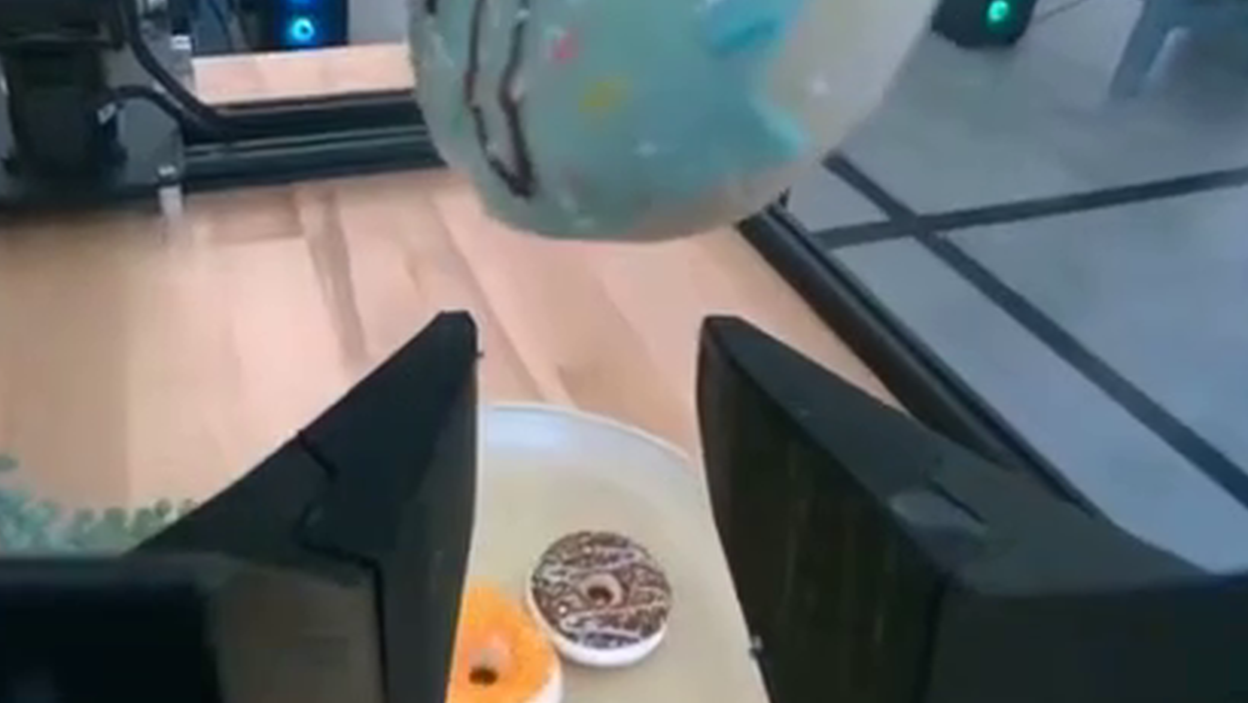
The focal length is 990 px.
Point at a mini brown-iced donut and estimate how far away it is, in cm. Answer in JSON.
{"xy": [598, 588], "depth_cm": 33.4}
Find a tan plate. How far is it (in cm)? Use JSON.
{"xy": [576, 476], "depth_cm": 38.5}
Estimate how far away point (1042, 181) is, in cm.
256.8
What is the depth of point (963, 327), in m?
2.012
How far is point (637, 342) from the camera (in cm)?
47.9
